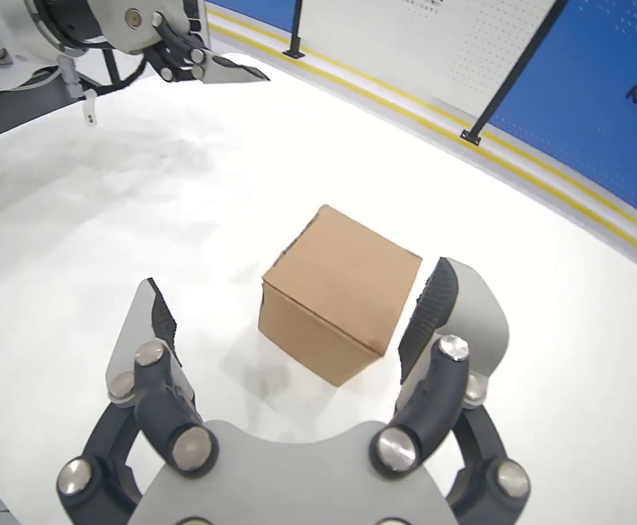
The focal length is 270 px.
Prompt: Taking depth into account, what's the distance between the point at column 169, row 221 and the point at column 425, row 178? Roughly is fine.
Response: 14 inches.

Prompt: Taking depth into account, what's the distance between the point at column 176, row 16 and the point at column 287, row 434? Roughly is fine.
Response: 12 inches.

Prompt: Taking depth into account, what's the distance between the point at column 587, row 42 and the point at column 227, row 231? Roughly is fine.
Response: 80 inches.

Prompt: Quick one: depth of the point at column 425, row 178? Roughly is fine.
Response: 16 inches.

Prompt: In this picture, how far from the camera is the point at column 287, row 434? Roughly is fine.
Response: 8 inches.

